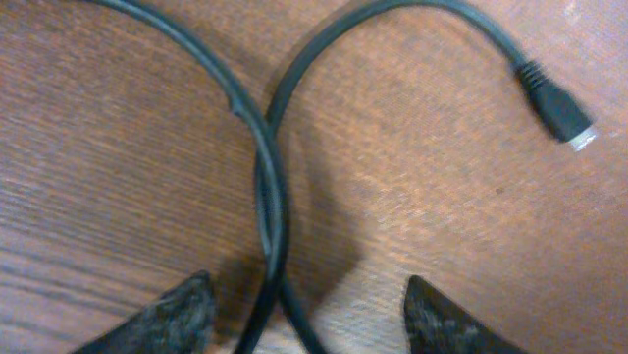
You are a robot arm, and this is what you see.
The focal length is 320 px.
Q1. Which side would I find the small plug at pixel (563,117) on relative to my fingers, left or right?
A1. Hmm, right.

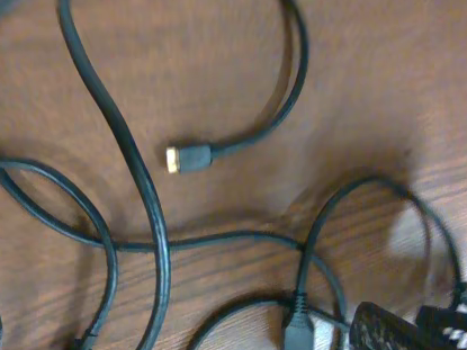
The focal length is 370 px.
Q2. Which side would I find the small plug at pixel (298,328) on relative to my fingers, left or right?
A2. Hmm, right.

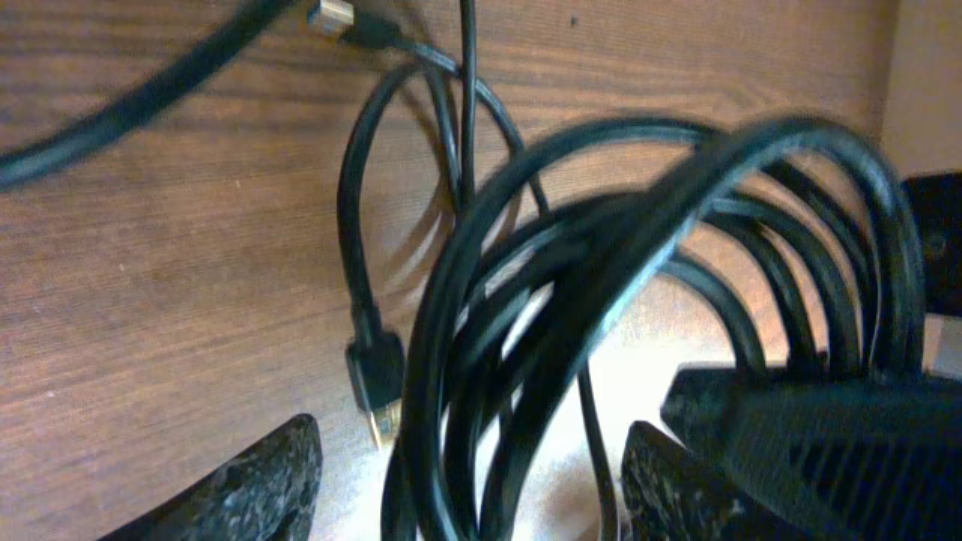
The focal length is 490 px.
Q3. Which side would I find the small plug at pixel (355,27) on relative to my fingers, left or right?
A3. Hmm, left.

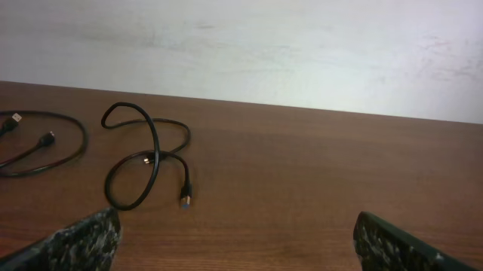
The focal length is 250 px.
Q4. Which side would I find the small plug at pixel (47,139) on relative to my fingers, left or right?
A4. Hmm, left.

